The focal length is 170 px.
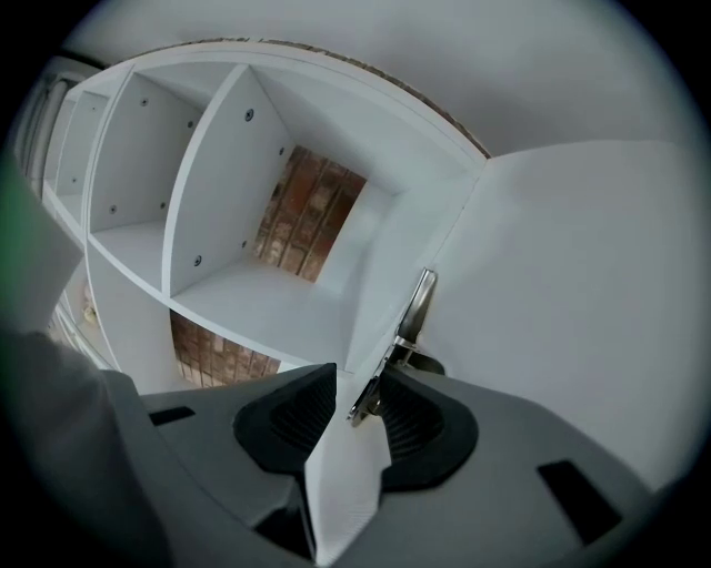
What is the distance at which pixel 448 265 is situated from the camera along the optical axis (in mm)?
137

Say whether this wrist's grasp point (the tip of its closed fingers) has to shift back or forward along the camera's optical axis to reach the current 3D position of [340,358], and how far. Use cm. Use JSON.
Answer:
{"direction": "forward", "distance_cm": 9.9}

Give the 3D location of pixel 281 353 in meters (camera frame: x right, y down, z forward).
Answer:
(-0.085, 0.080, 0.172)

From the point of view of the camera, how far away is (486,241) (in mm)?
108

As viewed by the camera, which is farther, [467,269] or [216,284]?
[216,284]

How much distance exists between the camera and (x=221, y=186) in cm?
15.1

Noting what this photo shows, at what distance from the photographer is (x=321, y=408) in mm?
86

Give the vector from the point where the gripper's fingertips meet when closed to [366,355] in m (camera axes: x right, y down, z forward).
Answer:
(0.017, 0.030, 0.075)

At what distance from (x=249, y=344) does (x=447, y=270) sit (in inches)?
8.53

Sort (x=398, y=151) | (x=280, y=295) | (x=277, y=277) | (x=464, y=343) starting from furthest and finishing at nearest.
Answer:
(x=277, y=277)
(x=280, y=295)
(x=398, y=151)
(x=464, y=343)

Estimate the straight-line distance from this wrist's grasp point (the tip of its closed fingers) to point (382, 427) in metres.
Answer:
0.081

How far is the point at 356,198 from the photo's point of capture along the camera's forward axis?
1.303 feet

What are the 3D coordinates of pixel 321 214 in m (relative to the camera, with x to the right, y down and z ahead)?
(-0.091, -0.175, 0.406)

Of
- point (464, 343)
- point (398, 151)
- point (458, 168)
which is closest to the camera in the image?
point (464, 343)

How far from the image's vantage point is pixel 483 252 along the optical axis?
0.107 meters

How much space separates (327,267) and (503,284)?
0.336 meters

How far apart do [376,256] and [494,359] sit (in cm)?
23.1

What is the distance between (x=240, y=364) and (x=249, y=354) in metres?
0.090

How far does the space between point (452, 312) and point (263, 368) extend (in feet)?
2.377

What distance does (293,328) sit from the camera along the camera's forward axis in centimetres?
21.5

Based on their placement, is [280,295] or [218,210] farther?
[280,295]

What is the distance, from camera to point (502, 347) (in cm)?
7.0

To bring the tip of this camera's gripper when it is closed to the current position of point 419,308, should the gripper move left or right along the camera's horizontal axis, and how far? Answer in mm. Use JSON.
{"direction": "right", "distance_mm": 60}

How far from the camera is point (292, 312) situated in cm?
24.6

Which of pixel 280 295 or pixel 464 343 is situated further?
pixel 280 295

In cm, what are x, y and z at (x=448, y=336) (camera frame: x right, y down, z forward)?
(6.5, 3.9, 10.9)

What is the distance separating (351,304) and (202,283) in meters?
0.231
